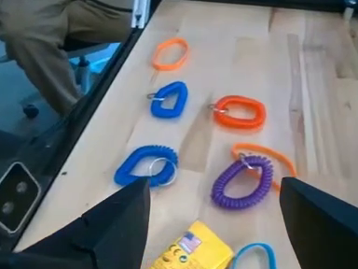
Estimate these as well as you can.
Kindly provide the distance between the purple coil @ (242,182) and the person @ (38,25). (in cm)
93 cm or so.
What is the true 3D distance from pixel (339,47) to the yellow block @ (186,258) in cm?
36 cm
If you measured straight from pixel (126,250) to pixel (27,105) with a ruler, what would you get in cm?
I get 156 cm.
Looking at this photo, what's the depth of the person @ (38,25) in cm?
Its depth is about 95 cm.
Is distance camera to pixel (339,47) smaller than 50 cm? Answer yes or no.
yes
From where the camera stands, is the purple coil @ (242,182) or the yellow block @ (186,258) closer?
The yellow block.
